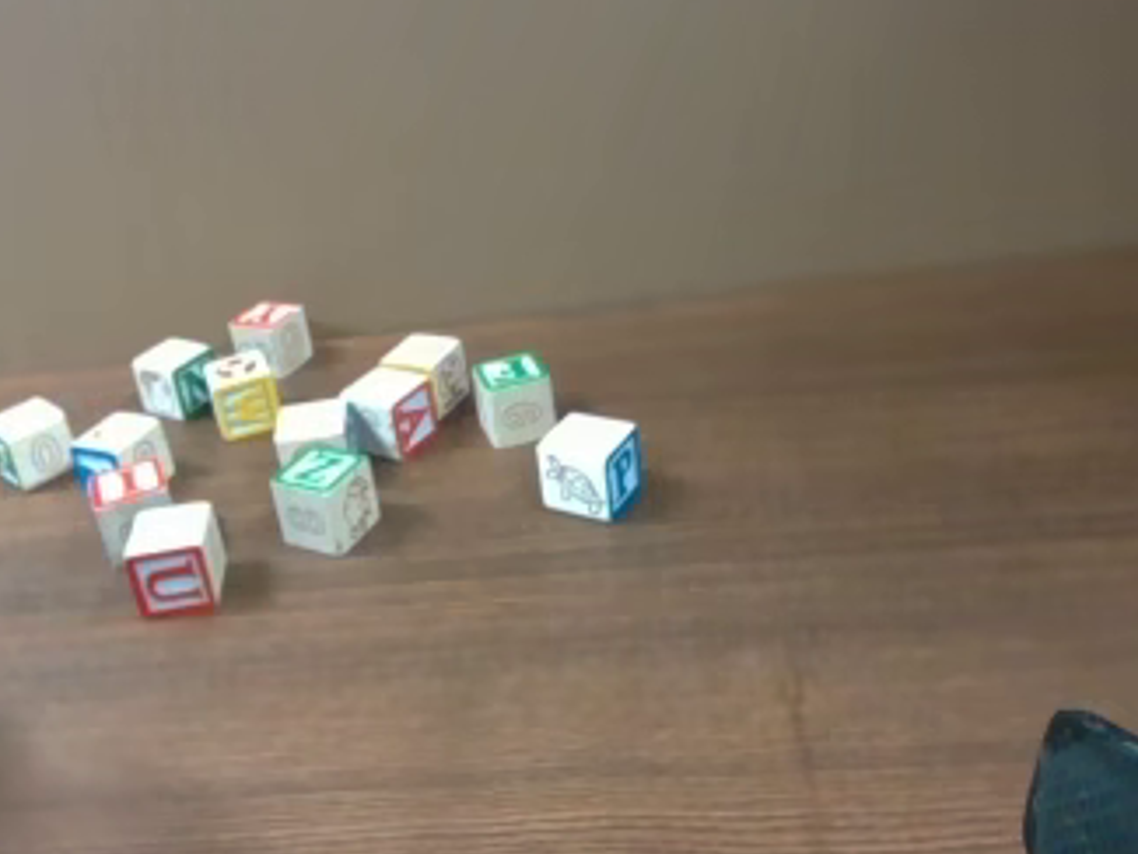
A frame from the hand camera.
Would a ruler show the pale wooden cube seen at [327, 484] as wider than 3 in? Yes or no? no
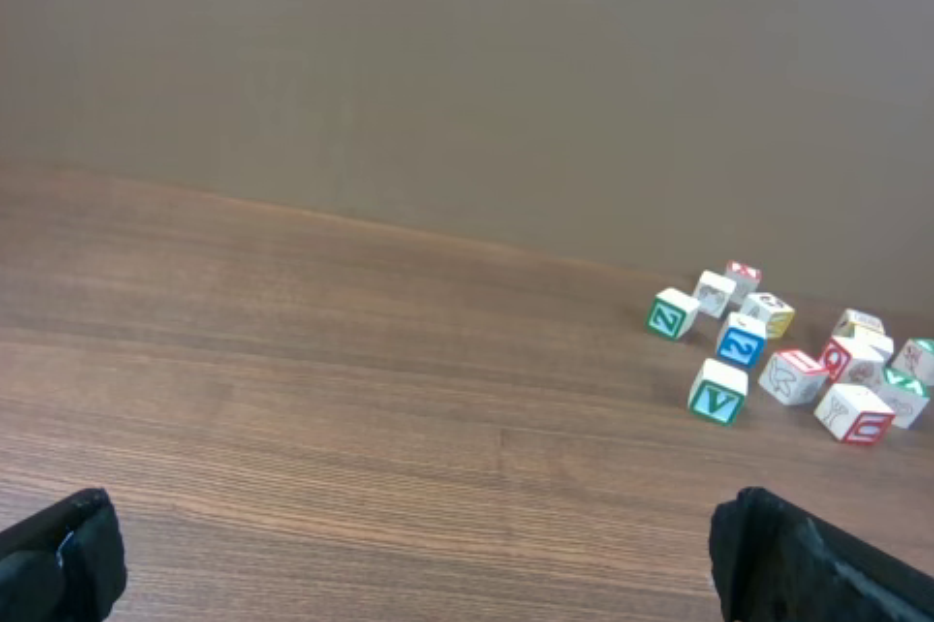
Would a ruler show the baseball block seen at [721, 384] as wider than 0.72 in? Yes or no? yes
